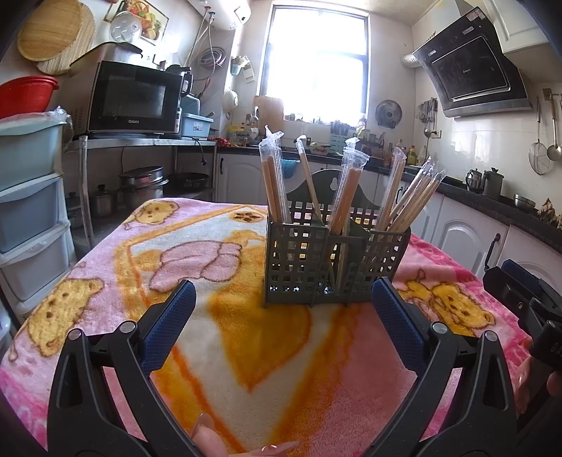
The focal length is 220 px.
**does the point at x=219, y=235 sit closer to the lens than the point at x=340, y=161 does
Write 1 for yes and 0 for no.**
1

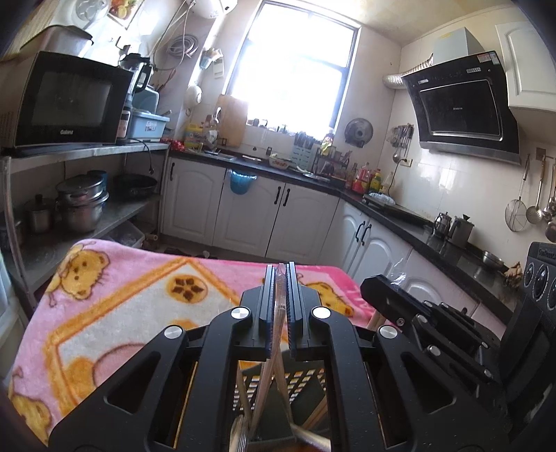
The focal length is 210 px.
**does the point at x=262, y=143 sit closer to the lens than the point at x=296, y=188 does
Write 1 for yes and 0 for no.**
0

